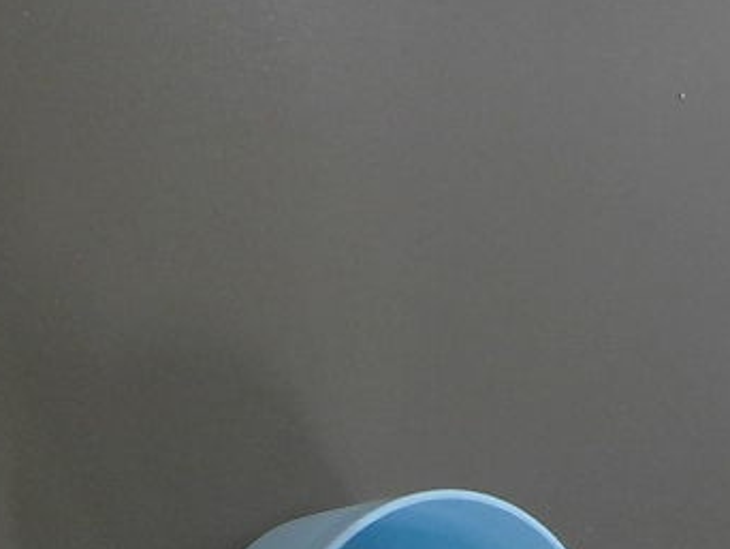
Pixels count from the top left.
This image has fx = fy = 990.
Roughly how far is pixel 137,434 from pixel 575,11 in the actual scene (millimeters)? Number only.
205
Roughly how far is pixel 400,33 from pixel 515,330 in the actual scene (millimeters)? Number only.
101
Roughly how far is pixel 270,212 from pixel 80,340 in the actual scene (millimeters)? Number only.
63
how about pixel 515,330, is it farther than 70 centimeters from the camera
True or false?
False
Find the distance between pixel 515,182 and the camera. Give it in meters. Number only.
0.322
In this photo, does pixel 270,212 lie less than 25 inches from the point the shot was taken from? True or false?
True
